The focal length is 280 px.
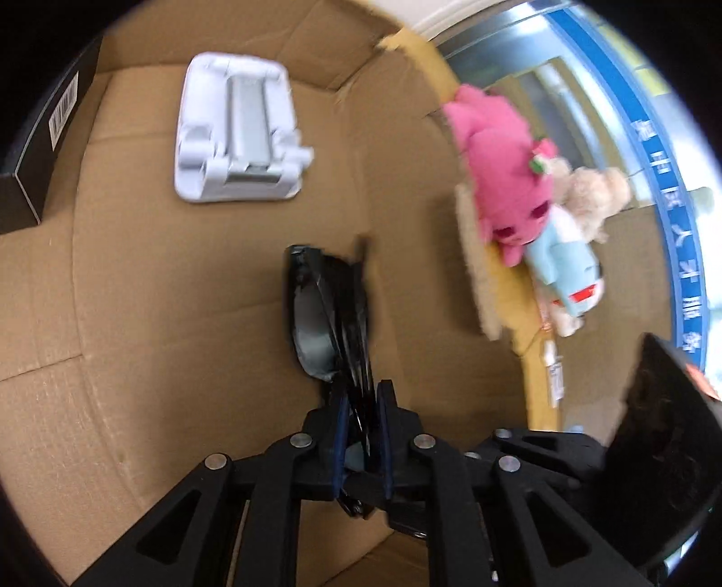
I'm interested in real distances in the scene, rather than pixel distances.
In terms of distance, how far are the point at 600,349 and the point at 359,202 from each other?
0.64 metres

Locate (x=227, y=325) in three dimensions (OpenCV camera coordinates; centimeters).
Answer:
(-6.3, 0.6, 11.8)

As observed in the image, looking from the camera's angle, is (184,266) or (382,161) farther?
(382,161)

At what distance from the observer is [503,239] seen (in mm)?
272

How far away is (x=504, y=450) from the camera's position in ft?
0.36

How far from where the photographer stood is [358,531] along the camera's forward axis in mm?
143

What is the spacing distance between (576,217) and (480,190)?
238mm

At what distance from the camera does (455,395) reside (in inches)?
6.26

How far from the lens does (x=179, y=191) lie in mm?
101

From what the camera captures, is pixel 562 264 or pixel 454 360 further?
pixel 562 264

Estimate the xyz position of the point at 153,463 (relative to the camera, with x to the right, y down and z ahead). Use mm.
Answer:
(-93, 67, 83)

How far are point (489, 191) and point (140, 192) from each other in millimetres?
285

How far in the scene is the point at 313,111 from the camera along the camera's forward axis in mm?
166

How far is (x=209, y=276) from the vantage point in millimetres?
115

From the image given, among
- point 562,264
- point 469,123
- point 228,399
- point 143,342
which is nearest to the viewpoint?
point 143,342

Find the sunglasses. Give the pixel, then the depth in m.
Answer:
(324, 316), 0.132 m

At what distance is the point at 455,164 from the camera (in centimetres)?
13.2

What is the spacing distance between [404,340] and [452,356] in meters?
0.04
